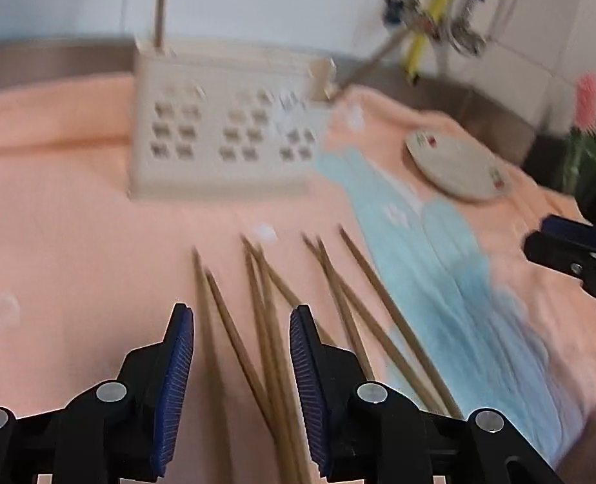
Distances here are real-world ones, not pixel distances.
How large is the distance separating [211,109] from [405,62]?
16.57 inches

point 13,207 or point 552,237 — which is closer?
point 552,237

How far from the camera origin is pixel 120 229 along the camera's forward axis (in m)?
0.310

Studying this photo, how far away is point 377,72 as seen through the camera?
55.8 centimetres

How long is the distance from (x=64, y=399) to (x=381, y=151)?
0.520m

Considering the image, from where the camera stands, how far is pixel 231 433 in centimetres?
21.4

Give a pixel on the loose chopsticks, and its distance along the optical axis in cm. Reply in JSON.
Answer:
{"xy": [269, 349], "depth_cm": 26.8}

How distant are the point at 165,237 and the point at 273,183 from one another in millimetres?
127

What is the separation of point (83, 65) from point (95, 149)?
95 millimetres

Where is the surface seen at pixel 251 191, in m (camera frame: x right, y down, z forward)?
(-0.045, -0.050, 0.389)

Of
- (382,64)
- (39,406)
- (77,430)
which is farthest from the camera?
(382,64)

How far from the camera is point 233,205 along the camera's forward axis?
38.1 centimetres

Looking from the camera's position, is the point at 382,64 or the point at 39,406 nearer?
the point at 39,406

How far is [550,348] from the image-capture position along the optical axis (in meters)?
0.345

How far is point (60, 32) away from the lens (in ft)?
1.087

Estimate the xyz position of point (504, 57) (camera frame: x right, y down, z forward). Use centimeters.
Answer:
(40.9, -33.9, 62.8)

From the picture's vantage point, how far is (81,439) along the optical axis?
6.0 cm

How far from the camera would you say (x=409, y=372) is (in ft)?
0.931
